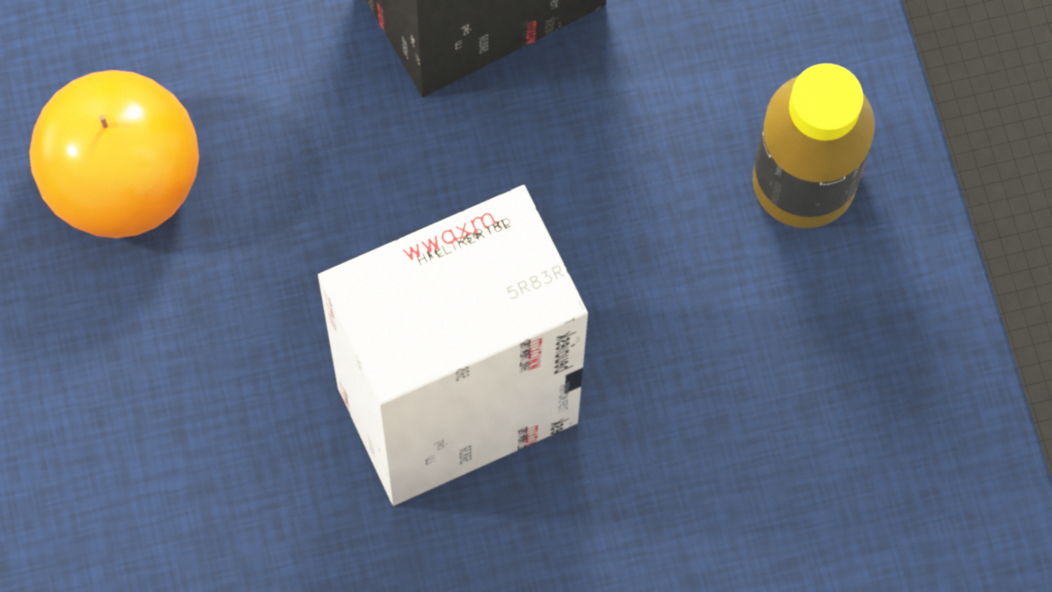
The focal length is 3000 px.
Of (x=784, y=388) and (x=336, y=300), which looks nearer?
(x=336, y=300)

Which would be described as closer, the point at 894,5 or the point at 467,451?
the point at 467,451

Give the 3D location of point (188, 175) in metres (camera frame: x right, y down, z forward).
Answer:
(-0.149, -0.053, 1.329)

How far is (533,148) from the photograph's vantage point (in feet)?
4.522

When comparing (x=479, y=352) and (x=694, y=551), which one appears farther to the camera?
(x=694, y=551)

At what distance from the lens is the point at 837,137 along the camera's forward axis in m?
1.287

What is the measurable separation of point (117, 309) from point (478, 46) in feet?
0.662

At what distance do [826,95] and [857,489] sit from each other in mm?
179

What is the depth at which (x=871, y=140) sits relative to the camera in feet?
4.285

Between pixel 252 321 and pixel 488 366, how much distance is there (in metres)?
0.192

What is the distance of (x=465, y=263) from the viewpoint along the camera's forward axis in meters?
1.192

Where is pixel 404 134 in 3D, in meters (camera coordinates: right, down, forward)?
(-0.056, -0.074, 1.380)

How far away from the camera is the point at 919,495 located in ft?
4.357

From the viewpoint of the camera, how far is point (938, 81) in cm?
222.8

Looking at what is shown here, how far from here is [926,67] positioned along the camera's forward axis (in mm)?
2231

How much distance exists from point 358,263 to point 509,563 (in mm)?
190

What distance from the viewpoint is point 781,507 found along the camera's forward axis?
132.6 cm
